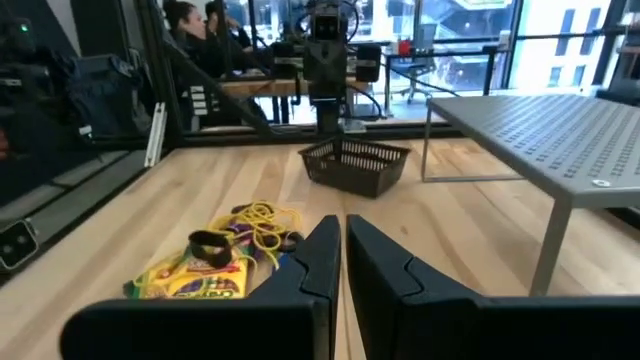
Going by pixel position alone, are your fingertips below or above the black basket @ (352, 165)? The fingertips appear below the black basket @ (352, 165) in the picture.
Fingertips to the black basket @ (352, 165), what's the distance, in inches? The gap from the gripper tips to the black basket is around 15.4 inches.
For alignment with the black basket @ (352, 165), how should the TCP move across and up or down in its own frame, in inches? The in-plane displacement from the gripper axis to the black basket @ (352, 165) amounts to 1.6 inches right and 3.9 inches down.
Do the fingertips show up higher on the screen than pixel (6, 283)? Yes.
